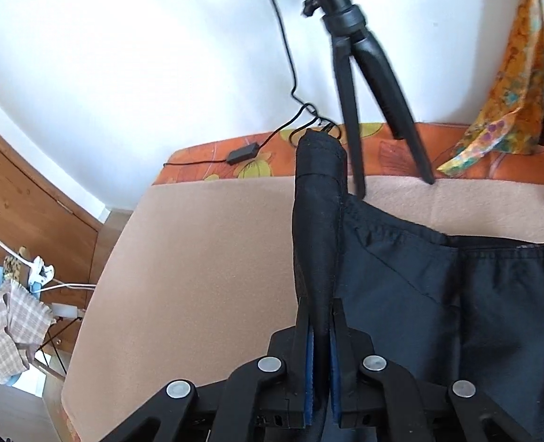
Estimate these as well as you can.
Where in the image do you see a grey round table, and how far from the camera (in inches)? I can't tell, because I don't see any grey round table.
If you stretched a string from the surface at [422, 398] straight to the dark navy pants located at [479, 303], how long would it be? Just about 6 in.
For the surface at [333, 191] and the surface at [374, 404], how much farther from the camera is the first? The gap is 3 in.
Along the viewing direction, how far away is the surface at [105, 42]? It's about 15 in away.
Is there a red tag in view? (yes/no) no
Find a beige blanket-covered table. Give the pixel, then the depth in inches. [219, 237], 15 in
